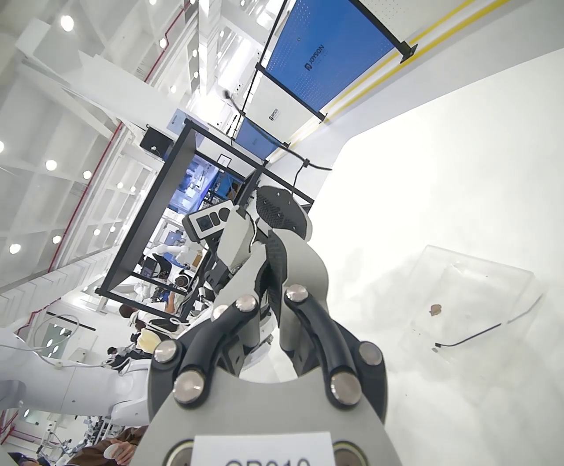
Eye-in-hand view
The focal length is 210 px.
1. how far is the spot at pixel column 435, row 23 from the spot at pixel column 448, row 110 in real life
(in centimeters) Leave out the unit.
210
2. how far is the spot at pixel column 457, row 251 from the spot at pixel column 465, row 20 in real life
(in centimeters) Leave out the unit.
218
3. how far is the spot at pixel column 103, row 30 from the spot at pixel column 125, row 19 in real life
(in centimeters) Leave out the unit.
43
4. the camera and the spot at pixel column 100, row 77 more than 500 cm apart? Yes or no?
no
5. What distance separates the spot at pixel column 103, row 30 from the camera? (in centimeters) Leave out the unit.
253
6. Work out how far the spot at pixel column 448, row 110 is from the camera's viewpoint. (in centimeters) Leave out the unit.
35
